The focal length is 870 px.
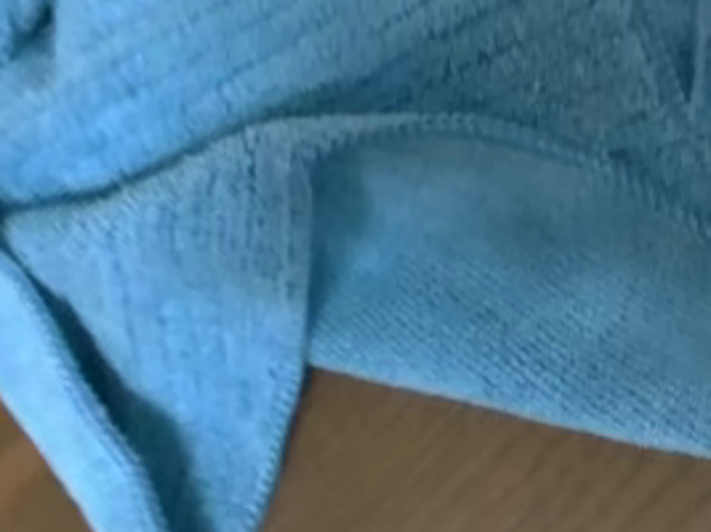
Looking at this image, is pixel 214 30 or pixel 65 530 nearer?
pixel 214 30

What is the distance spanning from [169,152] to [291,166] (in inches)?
1.34

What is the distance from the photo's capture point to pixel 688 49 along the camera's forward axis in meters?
0.16

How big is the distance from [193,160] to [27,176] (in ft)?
0.16

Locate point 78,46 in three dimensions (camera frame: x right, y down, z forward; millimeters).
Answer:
(-63, -50, 196)

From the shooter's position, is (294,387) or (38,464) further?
(38,464)

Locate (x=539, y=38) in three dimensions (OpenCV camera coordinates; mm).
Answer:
(36, -44, 165)

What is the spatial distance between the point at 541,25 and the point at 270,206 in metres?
0.07

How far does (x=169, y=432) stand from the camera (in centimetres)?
21.5

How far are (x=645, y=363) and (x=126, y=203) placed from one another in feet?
0.37

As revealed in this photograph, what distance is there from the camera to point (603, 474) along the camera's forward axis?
0.17 meters

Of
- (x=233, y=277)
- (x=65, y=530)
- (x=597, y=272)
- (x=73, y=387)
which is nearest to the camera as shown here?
(x=597, y=272)

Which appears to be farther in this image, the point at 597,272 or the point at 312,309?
the point at 312,309

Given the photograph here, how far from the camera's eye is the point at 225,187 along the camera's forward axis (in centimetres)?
17.9

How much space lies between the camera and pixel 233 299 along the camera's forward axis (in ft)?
0.61

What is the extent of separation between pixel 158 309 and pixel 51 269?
29 millimetres

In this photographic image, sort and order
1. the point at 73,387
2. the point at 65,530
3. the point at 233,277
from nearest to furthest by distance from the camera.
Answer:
1. the point at 233,277
2. the point at 73,387
3. the point at 65,530

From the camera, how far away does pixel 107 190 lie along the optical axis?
0.20 meters

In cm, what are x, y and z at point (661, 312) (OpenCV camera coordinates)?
(5.7, 0.9, 16.0)

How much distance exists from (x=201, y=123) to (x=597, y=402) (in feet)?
0.33

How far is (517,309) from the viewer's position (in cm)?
17.2

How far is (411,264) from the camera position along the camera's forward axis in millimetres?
179

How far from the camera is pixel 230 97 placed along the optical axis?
184mm
